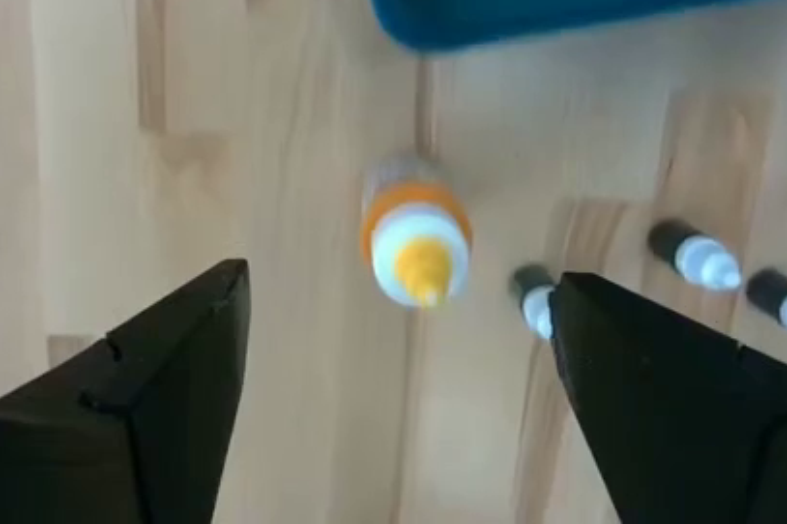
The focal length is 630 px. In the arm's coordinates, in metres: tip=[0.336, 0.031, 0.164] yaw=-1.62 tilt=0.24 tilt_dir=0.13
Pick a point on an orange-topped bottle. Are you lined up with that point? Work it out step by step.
Orange-topped bottle: pixel (414, 232)
Going straight down, the gripper lands at: (397, 224)
Error right in the image: about 0.004 m
Error up in the image: about -0.002 m
Image right, in the arm's axes = (cos(yaw), sin(yaw)) = (cos(-1.62), sin(-1.62)) = (-0.049, -0.999)
Image up, in the arm's axes = (-sin(yaw), cos(yaw)) = (0.999, -0.049)
Move = error right * image right + error up * image up = 0.004 * (-0.049, -0.999) + (-0.002) * (0.999, -0.049) = (-0.002, -0.004) m
New position = tip + move = (0.336, 0.031) + (-0.002, -0.004) = (0.334, 0.027) m
Distance to move = sqrt((-0.002)^2 + (-0.004)^2) = 0.004 m
Lined up (within 0.02 m)? 0.004 < 0.02, so yes
